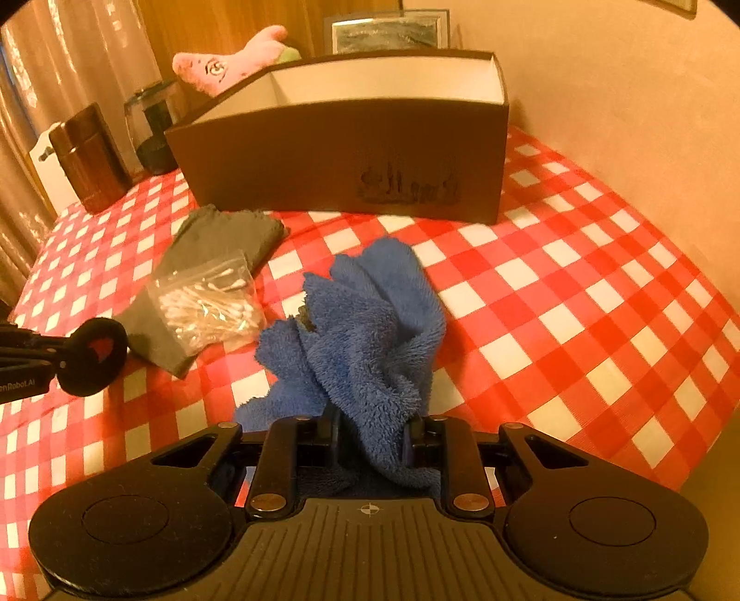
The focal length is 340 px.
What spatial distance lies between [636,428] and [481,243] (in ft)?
0.64

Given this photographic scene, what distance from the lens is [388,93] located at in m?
0.42

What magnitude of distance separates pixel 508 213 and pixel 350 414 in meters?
0.27

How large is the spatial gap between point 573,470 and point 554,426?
0.466 ft

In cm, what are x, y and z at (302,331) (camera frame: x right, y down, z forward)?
(-3.3, 0.6, 16.7)

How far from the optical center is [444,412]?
7.89 inches

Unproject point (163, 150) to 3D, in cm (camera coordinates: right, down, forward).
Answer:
(-34.8, -28.5, 45.5)

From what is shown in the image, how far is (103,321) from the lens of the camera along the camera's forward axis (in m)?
0.21

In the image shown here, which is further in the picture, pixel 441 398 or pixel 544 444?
pixel 441 398

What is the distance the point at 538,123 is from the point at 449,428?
478 mm

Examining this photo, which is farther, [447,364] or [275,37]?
[275,37]

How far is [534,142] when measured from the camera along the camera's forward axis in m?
0.39

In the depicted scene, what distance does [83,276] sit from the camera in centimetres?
35.3

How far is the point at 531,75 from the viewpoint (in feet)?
1.14

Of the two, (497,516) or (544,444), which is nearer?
(497,516)

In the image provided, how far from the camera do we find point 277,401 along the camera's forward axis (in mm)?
160

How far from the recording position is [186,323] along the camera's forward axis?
0.787 ft

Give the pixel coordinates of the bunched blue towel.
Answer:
(370,333)
